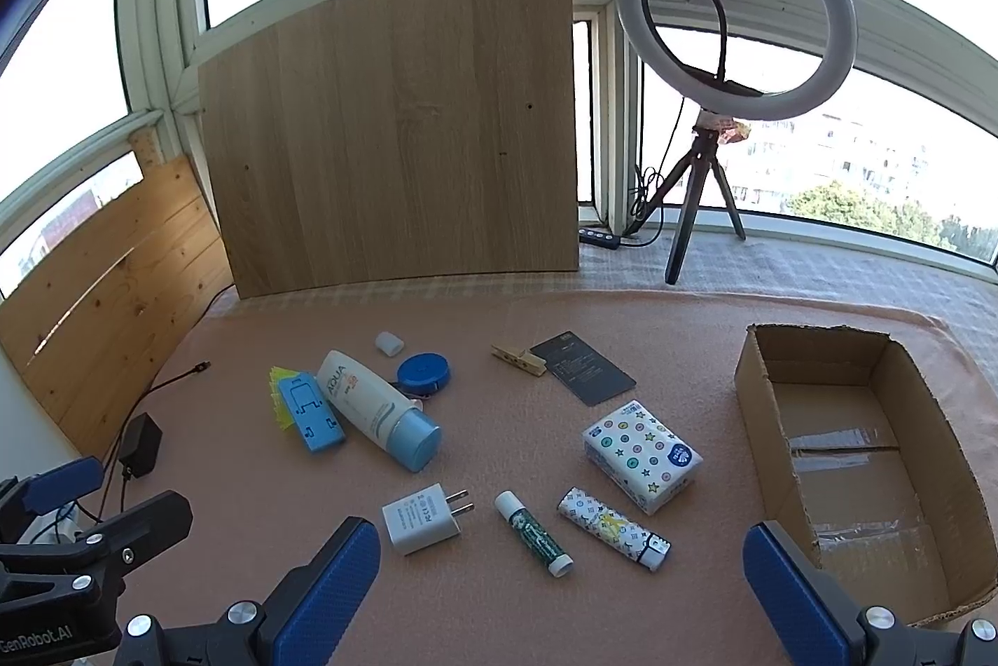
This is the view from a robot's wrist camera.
If someone who confuses left with right were asked to point at the object on the left here, which would they point at, the white charger plug or the patterned lighter?
1: the white charger plug 2: the patterned lighter
Answer: 2
When shrinking the frame from the right edge only, which survives the crop longest, the tissue pack or the white charger plug?
1: the white charger plug 2: the tissue pack
Answer: 1
To bring the camera into contact with one of the small white cap @ (x=390, y=343) or the white charger plug, which needs less travel?
1: the small white cap 2: the white charger plug
Answer: 2
Is the sign of range_to(the small white cap @ (x=390, y=343)) minus range_to(the green lip balm) negative or positive?
1: negative 2: positive
Answer: 2
